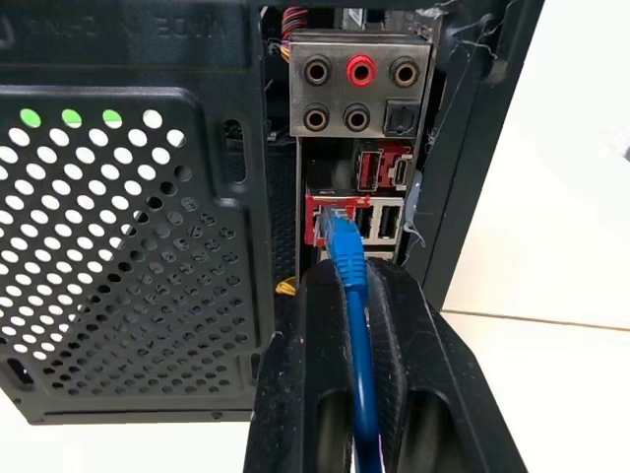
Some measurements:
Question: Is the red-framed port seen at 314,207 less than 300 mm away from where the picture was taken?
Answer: yes

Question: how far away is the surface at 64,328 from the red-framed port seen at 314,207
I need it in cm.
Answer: They're about 11.0 cm apart.

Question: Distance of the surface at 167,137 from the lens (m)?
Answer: I'd say 0.107 m.

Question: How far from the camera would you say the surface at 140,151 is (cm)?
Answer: 10.9 cm or so.

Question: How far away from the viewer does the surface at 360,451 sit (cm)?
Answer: Estimated at 6.4 cm.

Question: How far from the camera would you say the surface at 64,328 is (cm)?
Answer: Looks like 15.1 cm.

